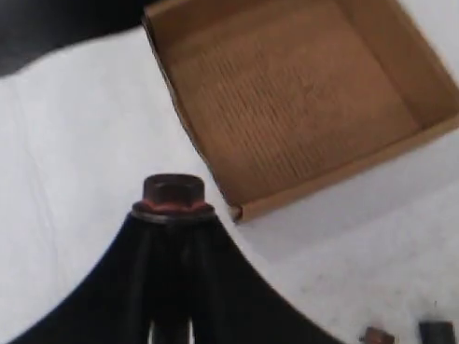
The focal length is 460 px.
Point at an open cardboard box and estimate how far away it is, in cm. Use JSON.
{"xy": [302, 87], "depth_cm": 39.9}
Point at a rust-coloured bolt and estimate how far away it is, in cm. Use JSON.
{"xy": [173, 191], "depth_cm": 10.5}
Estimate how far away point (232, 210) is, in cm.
32.2
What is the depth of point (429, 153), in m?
0.376
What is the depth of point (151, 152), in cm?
36.9
